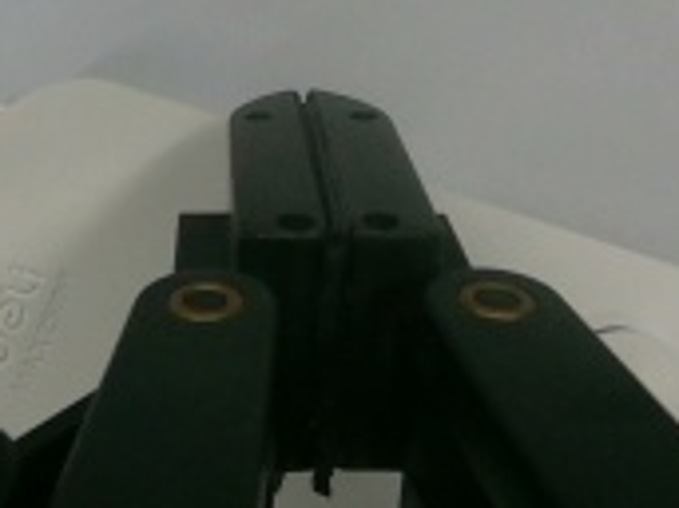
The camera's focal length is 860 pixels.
What's the distance to the surface at [236, 93] from the camera position? Answer in a sentence.
I'd say 0.145 m.

Where along the depth axis is the surface at [17, 17], counting from the camera? Answer in a sentence.
It's about 0.146 m away.

What is the distance between the camera and the surface at [144, 355]? Answer in a sentence.
I'd say 0.069 m.

